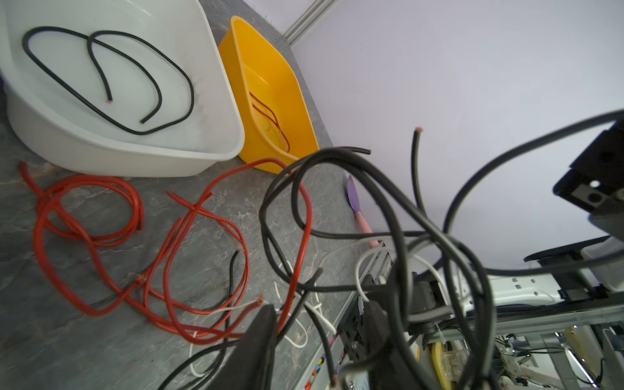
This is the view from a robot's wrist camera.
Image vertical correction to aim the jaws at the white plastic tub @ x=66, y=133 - up
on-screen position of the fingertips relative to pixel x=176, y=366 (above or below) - above
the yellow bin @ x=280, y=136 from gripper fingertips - 38.0 cm
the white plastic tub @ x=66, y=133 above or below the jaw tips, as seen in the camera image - above
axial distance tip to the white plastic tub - 6.6 cm
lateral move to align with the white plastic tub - left: 14.1 cm
